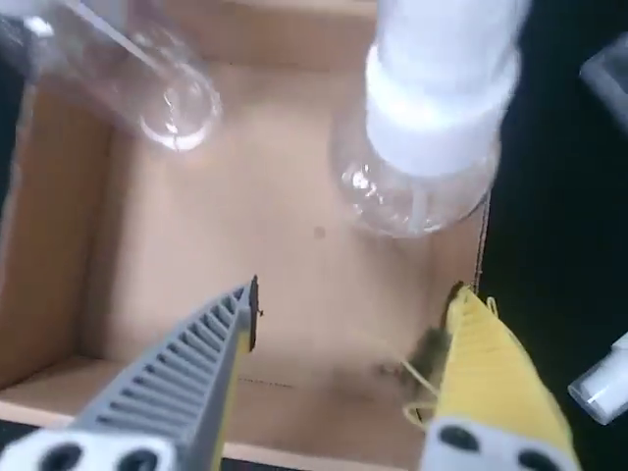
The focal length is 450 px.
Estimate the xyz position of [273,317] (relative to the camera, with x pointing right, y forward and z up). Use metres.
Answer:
(-0.013, 0.196, -0.039)

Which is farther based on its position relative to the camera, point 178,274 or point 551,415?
point 178,274

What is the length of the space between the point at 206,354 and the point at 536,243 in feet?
0.49

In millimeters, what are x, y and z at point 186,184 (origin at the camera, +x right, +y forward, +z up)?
(-52, 203, 20)

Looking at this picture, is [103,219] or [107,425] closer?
[107,425]

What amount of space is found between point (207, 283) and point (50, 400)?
0.07 m

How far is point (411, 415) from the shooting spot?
7.06 inches

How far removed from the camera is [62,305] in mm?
186

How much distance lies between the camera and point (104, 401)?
83 mm

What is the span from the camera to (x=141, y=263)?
203 millimetres

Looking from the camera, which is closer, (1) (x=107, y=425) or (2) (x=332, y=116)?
(1) (x=107, y=425)

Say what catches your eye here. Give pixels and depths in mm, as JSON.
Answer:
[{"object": "shallow brown cardboard box", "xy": [285, 245], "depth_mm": 197}]

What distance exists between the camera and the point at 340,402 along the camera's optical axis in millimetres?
184

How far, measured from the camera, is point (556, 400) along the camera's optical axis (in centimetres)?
18.3

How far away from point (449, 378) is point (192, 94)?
0.16 metres

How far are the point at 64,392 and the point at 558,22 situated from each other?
246 mm

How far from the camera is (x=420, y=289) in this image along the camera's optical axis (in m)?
0.19

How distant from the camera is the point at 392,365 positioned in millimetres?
190
